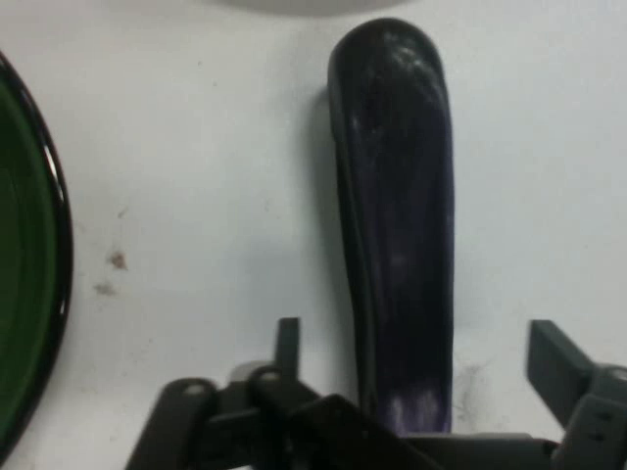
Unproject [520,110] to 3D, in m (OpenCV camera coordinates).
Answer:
(0.085, -0.051, 0.246)

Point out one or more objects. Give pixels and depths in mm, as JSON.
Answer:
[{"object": "eggplant", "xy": [398, 224], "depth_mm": 211}]

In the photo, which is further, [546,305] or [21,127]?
[546,305]

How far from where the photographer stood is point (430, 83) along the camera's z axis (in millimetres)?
214

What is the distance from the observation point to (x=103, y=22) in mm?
236

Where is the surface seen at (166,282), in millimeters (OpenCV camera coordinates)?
(-57, 18, 227)

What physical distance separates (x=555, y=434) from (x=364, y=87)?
152 mm

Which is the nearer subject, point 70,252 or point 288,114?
point 70,252

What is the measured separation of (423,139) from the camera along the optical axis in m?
0.212

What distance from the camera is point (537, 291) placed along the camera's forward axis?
0.238 meters

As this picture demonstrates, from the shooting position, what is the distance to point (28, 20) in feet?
0.766

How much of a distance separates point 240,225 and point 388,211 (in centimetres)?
5.9

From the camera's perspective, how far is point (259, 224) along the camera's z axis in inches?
9.13

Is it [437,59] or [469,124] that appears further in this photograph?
[469,124]

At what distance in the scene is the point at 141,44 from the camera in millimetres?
236

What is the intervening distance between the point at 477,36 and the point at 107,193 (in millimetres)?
163

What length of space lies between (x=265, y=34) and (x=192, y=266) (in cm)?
9.8

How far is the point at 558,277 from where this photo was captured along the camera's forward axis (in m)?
0.239
